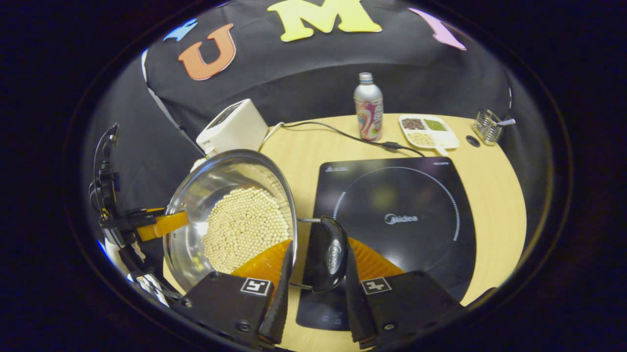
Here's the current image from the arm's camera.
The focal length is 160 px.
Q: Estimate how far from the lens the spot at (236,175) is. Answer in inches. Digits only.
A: 9.5
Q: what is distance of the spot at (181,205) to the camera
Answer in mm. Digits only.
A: 214
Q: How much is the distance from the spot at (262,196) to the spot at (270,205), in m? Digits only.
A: 0.023
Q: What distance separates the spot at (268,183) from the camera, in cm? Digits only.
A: 22.4
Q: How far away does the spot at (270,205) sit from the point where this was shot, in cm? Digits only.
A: 22.7
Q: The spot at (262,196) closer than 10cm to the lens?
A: No.
